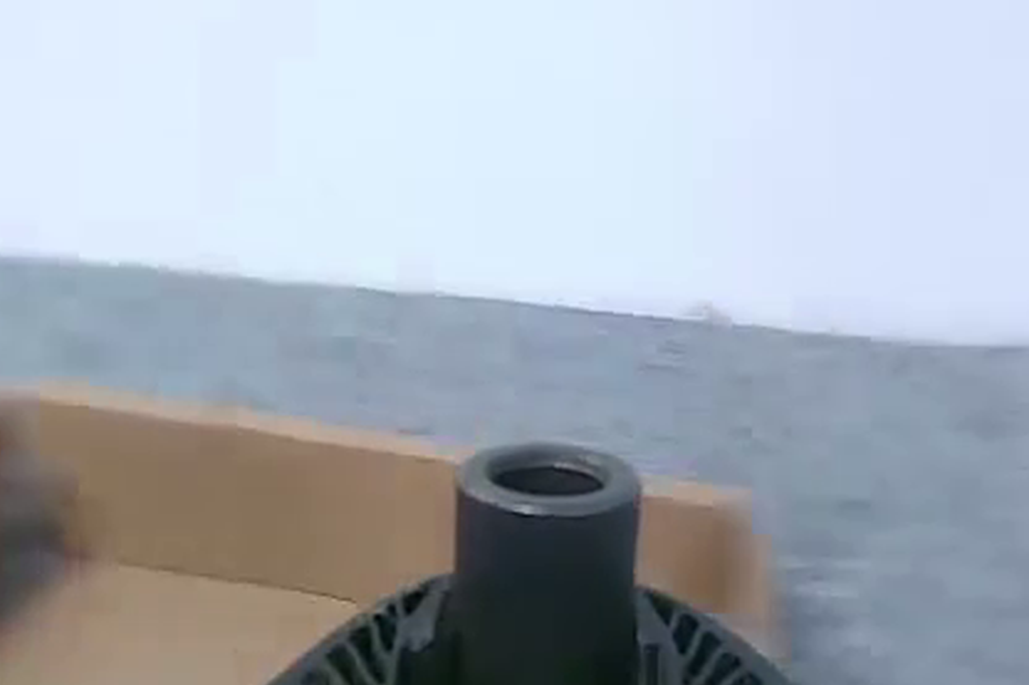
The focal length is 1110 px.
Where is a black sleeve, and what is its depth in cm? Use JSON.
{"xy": [545, 612], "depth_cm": 10.7}
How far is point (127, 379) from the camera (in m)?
0.311
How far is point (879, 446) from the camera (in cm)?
29.4
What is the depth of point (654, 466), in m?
0.283
